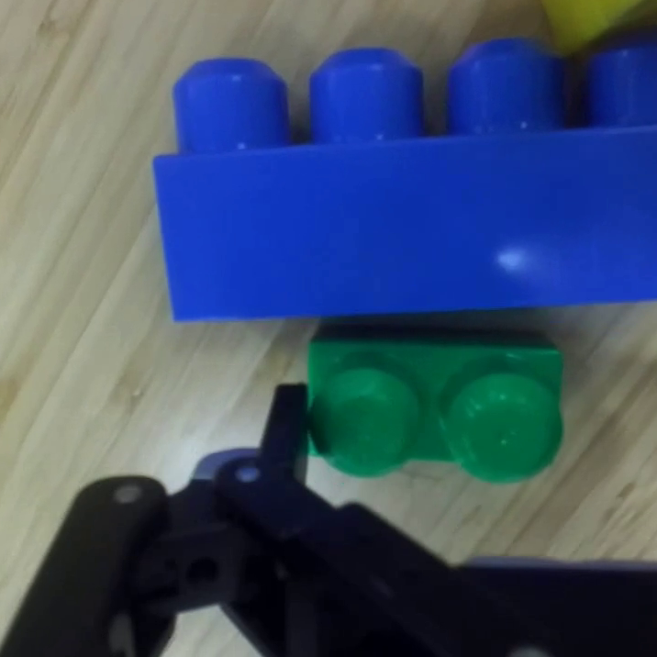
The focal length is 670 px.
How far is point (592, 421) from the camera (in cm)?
18.4
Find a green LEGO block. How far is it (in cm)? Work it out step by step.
Location: (444, 398)
Endpoints: (310, 406), (559, 410)
Apparent size = √((559 − 310)² + (410 − 406)²) = 249 px
Actual size ≈ 5.5 cm
Distance from the camera = focal length × actual size / apparent size = 670 × 5.5 / 249 = 14.8 cm
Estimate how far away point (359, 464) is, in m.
0.150
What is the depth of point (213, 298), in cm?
14.8
